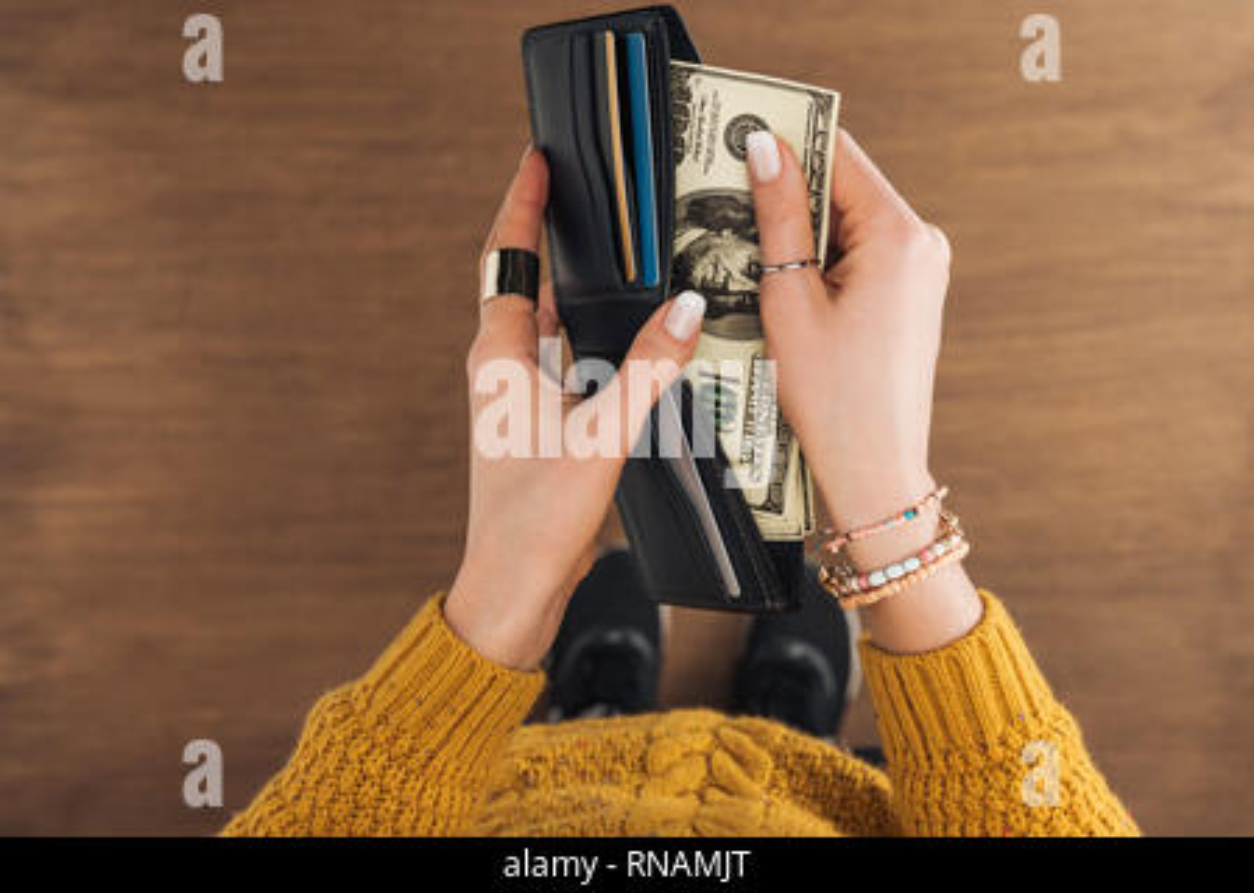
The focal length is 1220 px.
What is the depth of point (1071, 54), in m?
0.618
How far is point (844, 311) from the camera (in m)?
0.400
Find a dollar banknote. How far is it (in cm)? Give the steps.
Pixel: (738, 269)
Edge pixels: (733, 73), (766, 537)
Size in pixels = sqrt((766 - 733)^2 + (537 - 73)^2) = 465 px
Physical size: about 15.8 cm
Depth = focal length * physical size / size in pixels = 1220 * 15.8 / 465 = 41.5 cm
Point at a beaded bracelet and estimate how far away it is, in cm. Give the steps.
Pixel: (895, 570)
Edge pixels: (828, 590), (964, 537)
Size in pixels = sqrt((964 - 828)^2 + (590 - 537)^2) = 146 px
Physical size: about 5.0 cm
Depth = focal length * physical size / size in pixels = 1220 * 5.0 / 146 = 41.8 cm
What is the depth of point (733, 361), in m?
0.417
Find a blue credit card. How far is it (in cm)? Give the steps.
Pixel: (643, 157)
Edge pixels: (635, 32), (652, 286)
Size in pixels = sqrt((652 - 635)^2 + (286 - 32)^2) = 255 px
Physical size: about 8.4 cm
Depth = focal length * physical size / size in pixels = 1220 * 8.4 / 255 = 40.2 cm
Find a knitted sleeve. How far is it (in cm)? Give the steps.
Pixel: (397, 743)
Edge pixels: (230, 835), (540, 673)
Size in pixels = sqrt((540 - 230)^2 + (835 - 673)^2) = 350 px
Physical size: about 11.6 cm
Depth = focal length * physical size / size in pixels = 1220 * 11.6 / 350 = 40.4 cm
